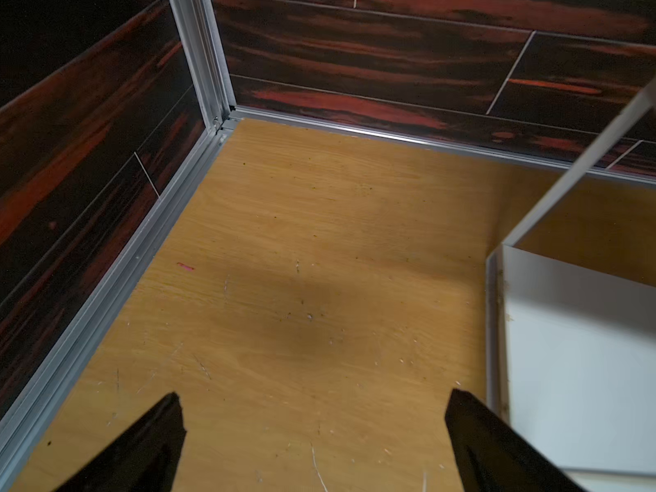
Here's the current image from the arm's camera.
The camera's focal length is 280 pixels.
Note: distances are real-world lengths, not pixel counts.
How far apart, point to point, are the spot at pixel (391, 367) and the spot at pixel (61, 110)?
The segment joining the spot at pixel (391, 367) and the spot at pixel (61, 110) has a length of 40.3 centimeters.

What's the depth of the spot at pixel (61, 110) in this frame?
The depth of the spot at pixel (61, 110) is 25.8 centimeters.

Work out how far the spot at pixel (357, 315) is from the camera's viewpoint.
The distance from the camera to the spot at pixel (357, 315) comes out to 30.2 centimeters.

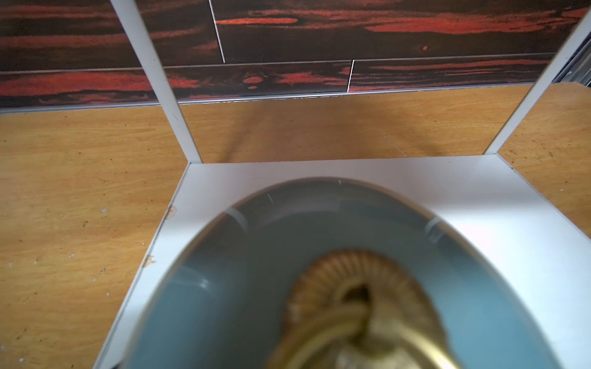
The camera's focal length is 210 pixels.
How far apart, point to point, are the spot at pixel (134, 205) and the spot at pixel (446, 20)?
The segment joining the spot at pixel (134, 205) and the spot at pixel (446, 20) has a length of 50.2 centimeters.

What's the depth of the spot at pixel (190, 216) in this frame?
The depth of the spot at pixel (190, 216) is 14.3 centimeters.

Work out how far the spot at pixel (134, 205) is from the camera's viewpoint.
The distance from the camera to the spot at pixel (134, 205) comes out to 19.5 centimeters.

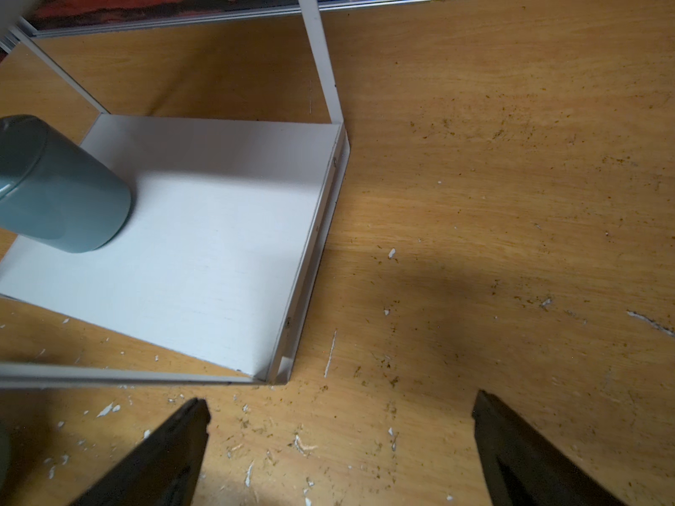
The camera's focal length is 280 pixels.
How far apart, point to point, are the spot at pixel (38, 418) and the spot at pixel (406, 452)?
The segment joining the spot at pixel (38, 418) and the spot at pixel (406, 452) has a length of 30.5 centimeters.

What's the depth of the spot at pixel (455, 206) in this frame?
The depth of the spot at pixel (455, 206) is 23.3 centimeters.

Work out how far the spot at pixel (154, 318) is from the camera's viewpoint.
The distance from the camera to the spot at pixel (154, 318) comes out to 21.0 centimeters.

